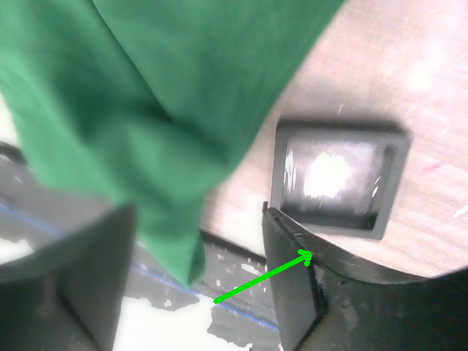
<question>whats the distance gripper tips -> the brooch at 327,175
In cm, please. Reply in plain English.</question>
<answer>The straight-line distance between the gripper tips and the brooch at 327,175 is 9.4 centimetres.</answer>
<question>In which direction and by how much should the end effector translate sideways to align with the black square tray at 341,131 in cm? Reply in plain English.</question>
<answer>The left-right offset of the black square tray at 341,131 with respect to the end effector is 7.5 centimetres right.</answer>
